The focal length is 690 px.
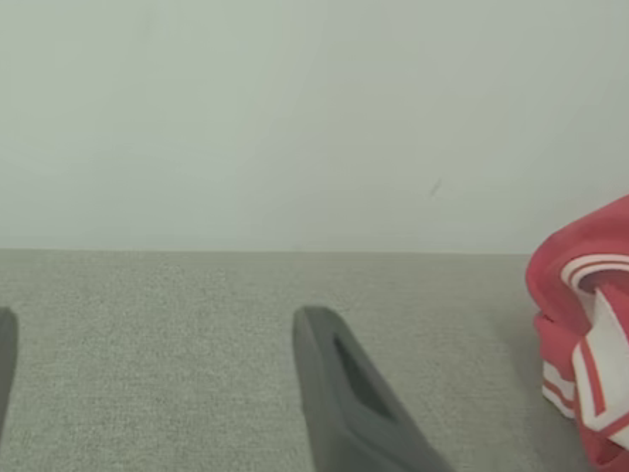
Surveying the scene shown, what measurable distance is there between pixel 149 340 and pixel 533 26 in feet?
1.537

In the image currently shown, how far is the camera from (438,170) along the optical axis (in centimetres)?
68.4

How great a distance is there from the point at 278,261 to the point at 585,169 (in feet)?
1.215

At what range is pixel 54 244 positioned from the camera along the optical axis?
627 mm

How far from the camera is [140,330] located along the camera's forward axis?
0.356m

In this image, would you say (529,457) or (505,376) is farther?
(505,376)

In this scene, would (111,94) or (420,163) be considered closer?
(111,94)

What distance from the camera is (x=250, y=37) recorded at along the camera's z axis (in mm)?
607

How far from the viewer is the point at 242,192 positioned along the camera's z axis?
65.0 cm

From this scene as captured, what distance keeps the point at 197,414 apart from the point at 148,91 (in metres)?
0.383

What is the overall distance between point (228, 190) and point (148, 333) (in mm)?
308

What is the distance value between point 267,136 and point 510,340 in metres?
0.323

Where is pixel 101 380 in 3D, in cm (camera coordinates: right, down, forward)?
(-9.9, 6.8, 30.9)

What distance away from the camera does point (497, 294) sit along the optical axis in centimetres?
44.8

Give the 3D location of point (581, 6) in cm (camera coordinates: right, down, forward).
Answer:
(21.8, -19.1, 65.9)

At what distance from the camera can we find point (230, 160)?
0.639 m

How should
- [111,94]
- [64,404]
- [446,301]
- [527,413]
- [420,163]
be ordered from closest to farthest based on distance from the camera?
[64,404], [527,413], [446,301], [111,94], [420,163]

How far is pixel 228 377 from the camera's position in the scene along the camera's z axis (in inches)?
12.75

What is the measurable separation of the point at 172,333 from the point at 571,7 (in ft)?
1.574

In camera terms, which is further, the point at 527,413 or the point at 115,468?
the point at 527,413

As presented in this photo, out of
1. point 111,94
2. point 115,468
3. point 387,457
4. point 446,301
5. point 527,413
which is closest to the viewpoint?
point 387,457

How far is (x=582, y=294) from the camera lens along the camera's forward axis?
1.089 feet

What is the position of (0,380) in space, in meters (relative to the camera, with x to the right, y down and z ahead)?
(-0.043, 0.020, 0.088)
